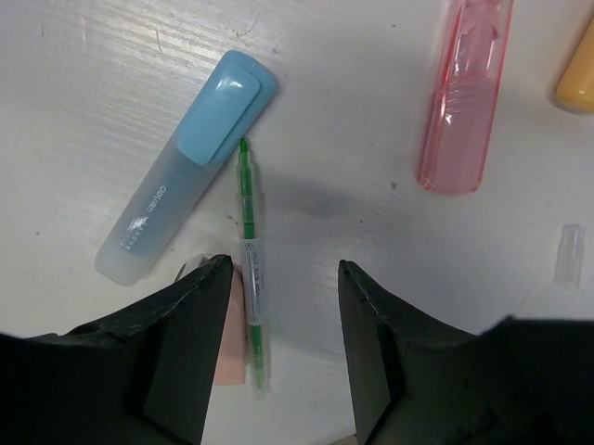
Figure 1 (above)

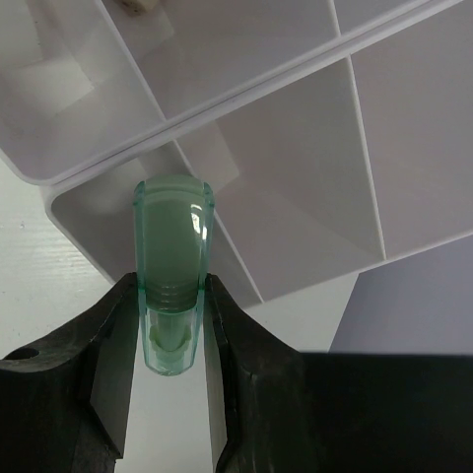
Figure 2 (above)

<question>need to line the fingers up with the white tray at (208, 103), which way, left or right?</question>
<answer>right</answer>
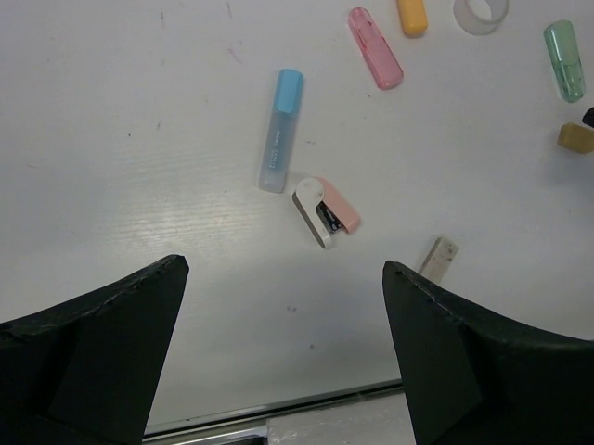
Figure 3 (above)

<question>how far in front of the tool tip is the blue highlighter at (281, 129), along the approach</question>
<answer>approximately 0.202 m</answer>
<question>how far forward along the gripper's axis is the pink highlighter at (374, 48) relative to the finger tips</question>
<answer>approximately 0.278 m</answer>
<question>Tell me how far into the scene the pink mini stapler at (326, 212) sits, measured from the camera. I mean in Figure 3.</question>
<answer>approximately 0.330 m</answer>
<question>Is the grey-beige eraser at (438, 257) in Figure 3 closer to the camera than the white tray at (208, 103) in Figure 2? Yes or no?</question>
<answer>no</answer>
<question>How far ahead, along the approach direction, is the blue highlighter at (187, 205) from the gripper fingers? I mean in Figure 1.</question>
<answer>approximately 0.028 m</answer>
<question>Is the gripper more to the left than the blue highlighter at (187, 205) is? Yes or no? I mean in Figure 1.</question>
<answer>no</answer>
